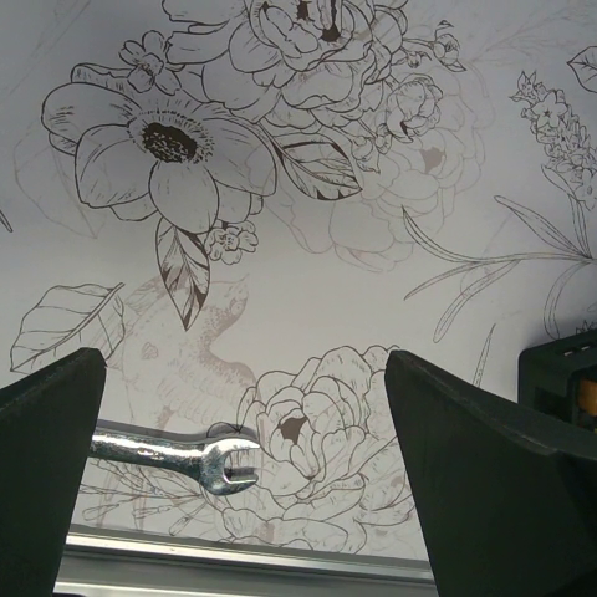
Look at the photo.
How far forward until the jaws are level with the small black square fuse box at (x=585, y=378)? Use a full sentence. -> The approach depth from the fingertips to the small black square fuse box at (x=585, y=378) is about 5.7 cm.
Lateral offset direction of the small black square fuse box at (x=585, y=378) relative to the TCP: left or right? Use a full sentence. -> Aligning the TCP with the small black square fuse box at (x=585, y=378) requires a shift to the right.
